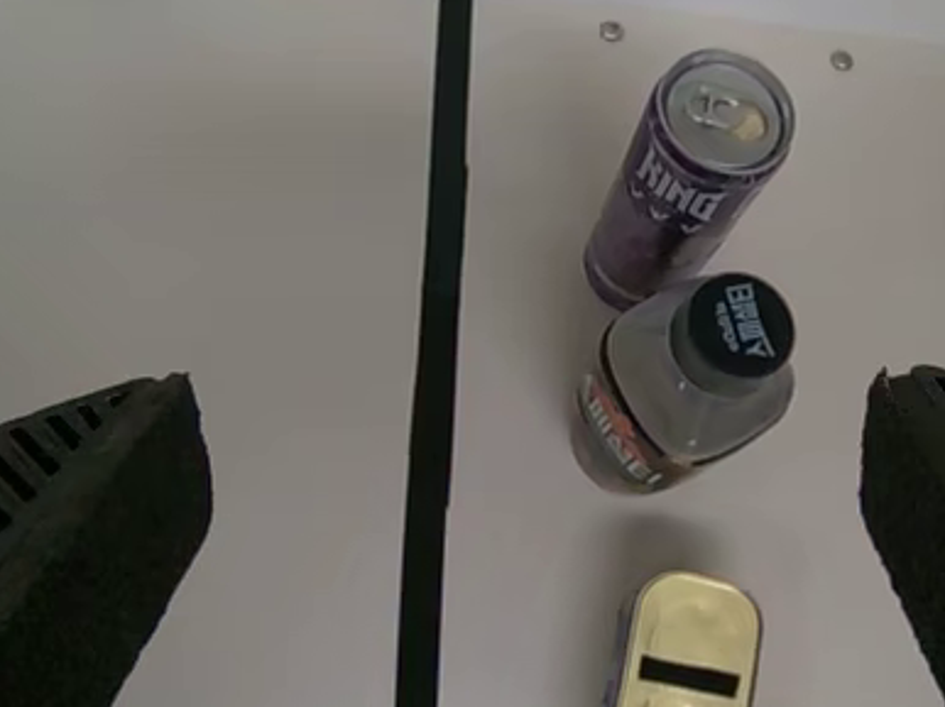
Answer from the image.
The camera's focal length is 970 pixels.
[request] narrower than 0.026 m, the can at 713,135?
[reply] nope
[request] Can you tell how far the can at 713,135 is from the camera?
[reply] 0.36 m
